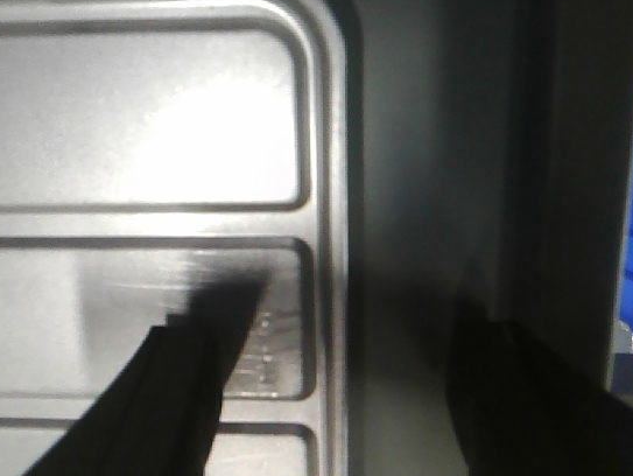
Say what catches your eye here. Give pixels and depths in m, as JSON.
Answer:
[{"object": "silver tray", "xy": [129, 119], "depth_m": 0.117}]

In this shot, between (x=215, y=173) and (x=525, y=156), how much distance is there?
63 millimetres

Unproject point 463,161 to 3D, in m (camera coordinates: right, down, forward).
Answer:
(0.031, -0.016, 0.120)

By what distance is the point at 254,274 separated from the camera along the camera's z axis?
0.126 metres

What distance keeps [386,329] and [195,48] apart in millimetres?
73

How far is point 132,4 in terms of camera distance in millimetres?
110

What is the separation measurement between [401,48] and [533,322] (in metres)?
0.062

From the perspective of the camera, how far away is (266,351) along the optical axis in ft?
0.432

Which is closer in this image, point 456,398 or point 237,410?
point 456,398

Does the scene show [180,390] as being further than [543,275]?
No

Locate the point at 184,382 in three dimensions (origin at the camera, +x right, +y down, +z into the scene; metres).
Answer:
(-0.020, 0.022, 0.091)

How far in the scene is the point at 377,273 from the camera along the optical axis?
0.423 ft

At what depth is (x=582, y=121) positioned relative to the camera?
0.099 metres

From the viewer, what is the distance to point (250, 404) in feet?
0.448

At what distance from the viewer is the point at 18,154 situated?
121 mm

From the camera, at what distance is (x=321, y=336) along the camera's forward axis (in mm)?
130

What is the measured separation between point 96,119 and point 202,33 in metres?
0.028
